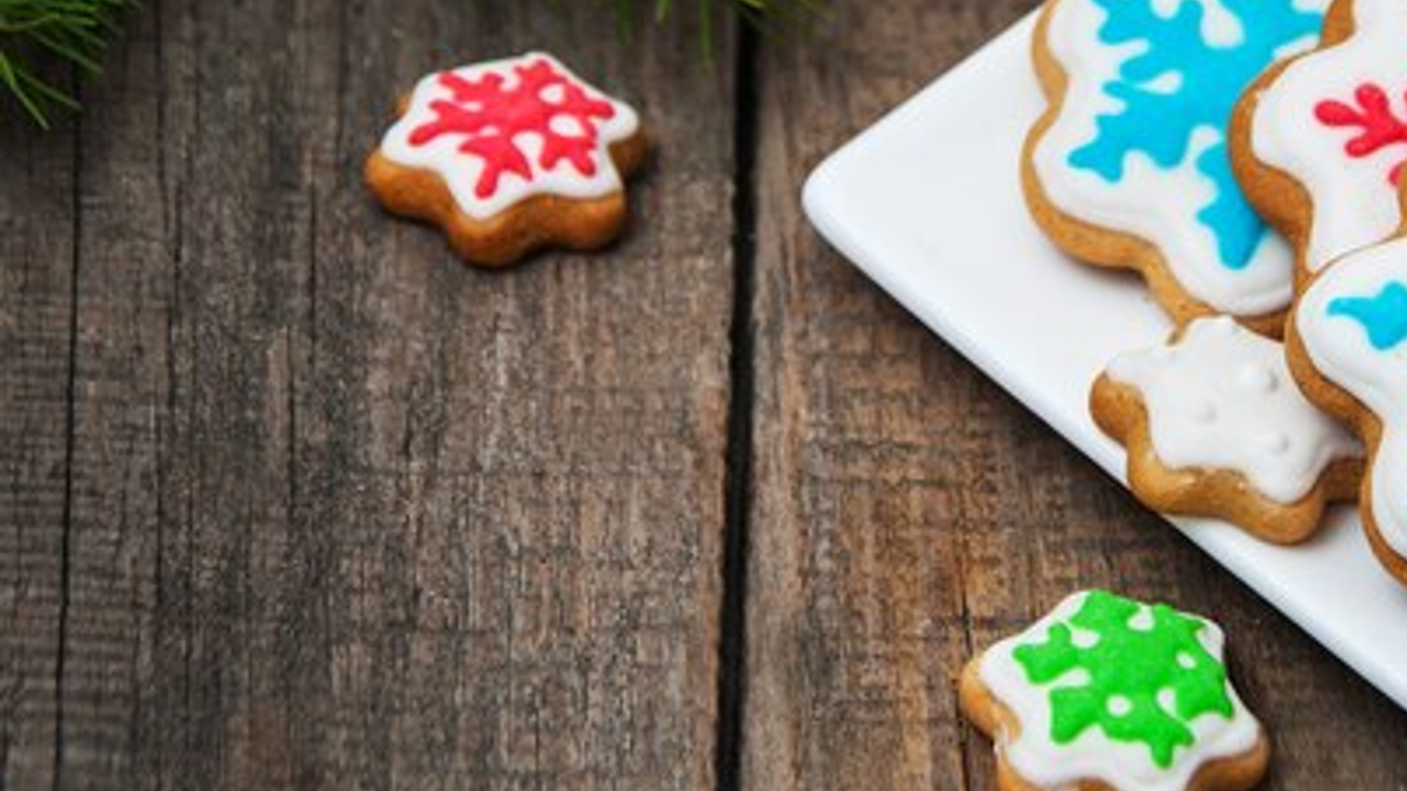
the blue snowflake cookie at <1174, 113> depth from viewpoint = 26 inches
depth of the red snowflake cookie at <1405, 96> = 25 inches
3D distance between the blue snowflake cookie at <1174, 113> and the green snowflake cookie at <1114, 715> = 3 inches
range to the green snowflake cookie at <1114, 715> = 24 inches
